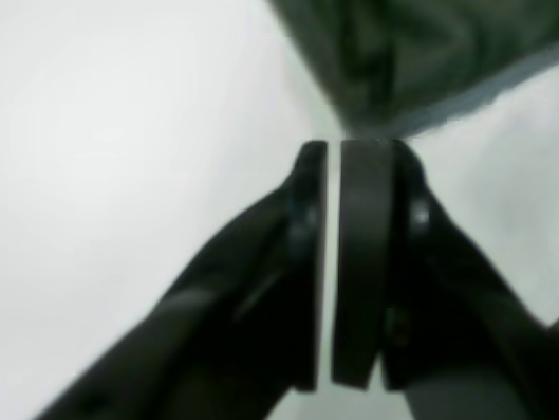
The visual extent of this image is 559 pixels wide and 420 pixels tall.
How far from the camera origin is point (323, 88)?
222 millimetres

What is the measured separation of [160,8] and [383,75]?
84 mm

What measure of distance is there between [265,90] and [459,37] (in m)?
0.077

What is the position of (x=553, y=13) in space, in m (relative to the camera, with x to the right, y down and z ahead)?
(0.116, -0.083, 0.230)

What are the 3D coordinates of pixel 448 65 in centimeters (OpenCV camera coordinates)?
(6.5, -5.6, 21.6)

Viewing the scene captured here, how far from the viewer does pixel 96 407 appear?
0.206 feet

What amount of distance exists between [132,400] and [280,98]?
168 mm

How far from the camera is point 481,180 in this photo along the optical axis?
24.0cm

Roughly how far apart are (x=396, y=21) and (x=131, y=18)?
0.096 m

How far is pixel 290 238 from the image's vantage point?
0.090 meters

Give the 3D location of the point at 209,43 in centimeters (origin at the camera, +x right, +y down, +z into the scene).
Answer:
(-2.4, -6.0, 21.6)

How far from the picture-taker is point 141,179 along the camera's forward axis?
0.195 m

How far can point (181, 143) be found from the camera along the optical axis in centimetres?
20.3

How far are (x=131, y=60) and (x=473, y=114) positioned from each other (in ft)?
0.464

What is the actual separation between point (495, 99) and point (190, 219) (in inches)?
5.78

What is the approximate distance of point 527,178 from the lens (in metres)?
0.247

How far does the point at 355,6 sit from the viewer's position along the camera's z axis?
0.720 ft

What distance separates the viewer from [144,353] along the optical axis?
69 mm
